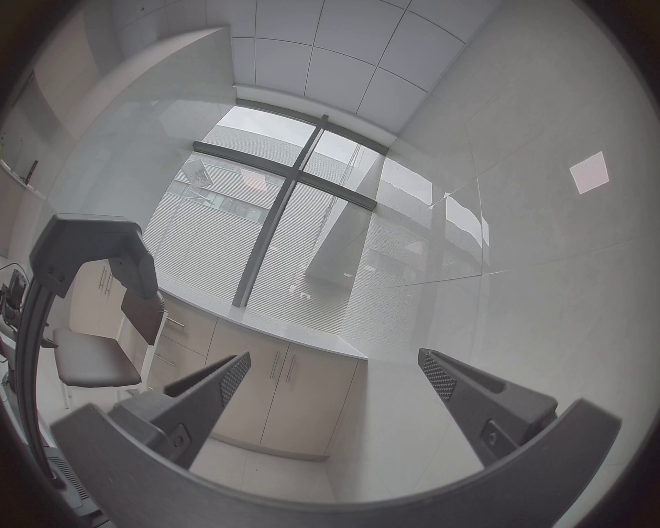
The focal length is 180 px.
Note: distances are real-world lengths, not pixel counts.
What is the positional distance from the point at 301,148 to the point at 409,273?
1697 mm

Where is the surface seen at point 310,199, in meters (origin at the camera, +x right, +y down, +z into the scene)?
(-0.186, -0.616, 1.628)

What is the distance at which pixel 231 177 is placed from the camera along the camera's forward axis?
146.5 centimetres

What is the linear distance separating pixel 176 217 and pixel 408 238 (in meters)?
1.887

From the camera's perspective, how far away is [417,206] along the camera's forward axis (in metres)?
0.946

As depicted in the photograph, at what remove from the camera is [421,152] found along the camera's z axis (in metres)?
1.069

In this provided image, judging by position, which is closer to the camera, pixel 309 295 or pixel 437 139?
pixel 437 139

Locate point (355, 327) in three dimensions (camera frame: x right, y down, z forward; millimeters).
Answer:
(177, 439, 1194)

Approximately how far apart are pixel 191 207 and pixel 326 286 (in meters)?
1.432

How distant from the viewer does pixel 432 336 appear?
1.783 ft

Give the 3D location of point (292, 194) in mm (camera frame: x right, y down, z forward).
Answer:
(-359, -652, 1592)

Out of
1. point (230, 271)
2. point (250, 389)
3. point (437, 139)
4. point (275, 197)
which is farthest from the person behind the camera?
point (275, 197)

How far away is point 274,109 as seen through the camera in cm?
172.2

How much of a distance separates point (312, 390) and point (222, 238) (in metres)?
1.303

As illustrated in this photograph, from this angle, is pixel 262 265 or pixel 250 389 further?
pixel 262 265

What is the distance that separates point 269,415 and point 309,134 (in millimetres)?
2488

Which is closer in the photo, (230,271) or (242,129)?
(230,271)

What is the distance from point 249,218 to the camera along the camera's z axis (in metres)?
1.428

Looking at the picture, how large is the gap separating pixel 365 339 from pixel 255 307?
0.878 m

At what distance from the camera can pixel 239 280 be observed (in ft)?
4.303

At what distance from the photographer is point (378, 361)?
30.78 inches

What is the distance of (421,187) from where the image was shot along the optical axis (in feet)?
3.131

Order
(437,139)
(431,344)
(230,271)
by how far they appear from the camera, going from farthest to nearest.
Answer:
(230,271) → (437,139) → (431,344)
